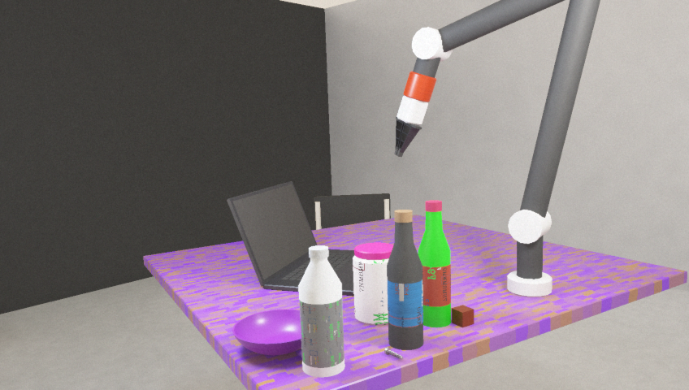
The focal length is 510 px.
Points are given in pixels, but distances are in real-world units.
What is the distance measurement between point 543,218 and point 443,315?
1.055 ft

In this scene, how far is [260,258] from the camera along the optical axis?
1.23 meters

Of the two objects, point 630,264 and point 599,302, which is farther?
point 630,264

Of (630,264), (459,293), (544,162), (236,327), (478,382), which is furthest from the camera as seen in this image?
(478,382)

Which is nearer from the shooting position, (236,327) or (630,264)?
(236,327)

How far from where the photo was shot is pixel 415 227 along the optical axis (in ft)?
6.10

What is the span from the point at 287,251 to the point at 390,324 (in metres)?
0.55

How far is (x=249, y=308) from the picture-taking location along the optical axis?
108.6cm

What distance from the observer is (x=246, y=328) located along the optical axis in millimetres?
917

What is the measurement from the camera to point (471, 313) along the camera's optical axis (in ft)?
3.12

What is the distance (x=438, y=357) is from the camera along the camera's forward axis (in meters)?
0.84

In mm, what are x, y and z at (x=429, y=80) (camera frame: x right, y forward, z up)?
(197, 1194, 265)

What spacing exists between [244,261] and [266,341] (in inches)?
23.20

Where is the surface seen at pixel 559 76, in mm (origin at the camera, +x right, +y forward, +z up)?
(423, 1012, 233)

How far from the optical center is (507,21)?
1.08 m

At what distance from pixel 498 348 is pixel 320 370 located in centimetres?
33.9

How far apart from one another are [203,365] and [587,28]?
2.45 m

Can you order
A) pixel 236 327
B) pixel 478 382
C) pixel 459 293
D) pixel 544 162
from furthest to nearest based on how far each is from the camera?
pixel 478 382
pixel 459 293
pixel 544 162
pixel 236 327

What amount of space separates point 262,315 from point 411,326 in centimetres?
28.1

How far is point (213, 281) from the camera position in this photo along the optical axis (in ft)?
4.22

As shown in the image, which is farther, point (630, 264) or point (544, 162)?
point (630, 264)

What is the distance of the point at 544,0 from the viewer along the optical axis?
3.338ft

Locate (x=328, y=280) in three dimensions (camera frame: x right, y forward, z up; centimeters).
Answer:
(-2.4, 76.9, -12.8)
